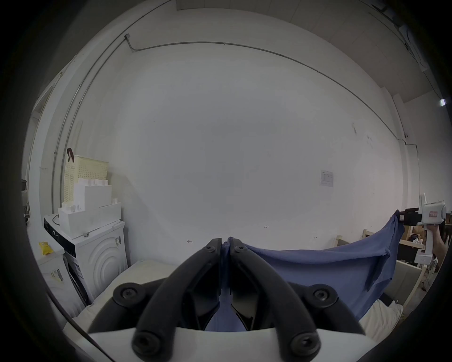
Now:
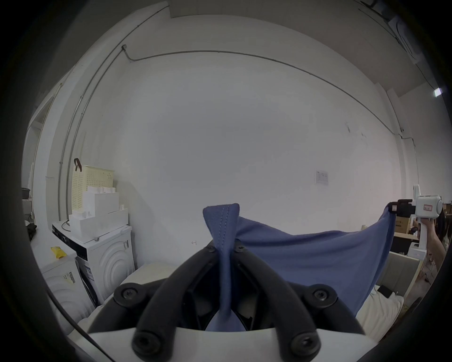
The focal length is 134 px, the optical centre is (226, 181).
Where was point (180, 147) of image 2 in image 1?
[179, 139]
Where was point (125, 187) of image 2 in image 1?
[120, 179]
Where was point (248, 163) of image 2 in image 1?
[250, 159]
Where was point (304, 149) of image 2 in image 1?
[309, 148]
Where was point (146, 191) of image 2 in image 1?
[141, 184]
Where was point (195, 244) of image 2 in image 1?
[191, 243]
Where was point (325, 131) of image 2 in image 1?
[332, 131]
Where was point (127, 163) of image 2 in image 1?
[122, 154]
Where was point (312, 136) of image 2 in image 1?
[319, 135]
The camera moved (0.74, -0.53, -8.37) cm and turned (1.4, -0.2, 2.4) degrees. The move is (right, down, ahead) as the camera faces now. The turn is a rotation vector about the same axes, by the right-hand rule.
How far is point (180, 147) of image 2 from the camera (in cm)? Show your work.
Match in image 1: (179, 139)
Lens distortion: small
With the camera's turn undone = (179, 139) rotated by (-1.4, 0.2, -2.4) degrees = (178, 145)
Parallax in x = 178 - 180 = -2 px, too small to triangulate
Depth ≈ 117.4 cm
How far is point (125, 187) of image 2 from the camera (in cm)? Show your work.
Match in image 1: (120, 179)
Lens distortion: too large to triangulate
Depth ≈ 112.1 cm
